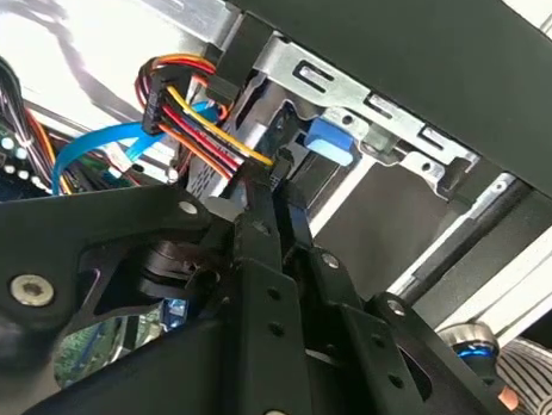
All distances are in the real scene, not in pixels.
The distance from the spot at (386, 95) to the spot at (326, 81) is 18 mm.
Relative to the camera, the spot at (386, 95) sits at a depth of 143 mm.
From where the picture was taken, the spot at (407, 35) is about 133 mm away.
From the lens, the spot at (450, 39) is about 135 mm away.
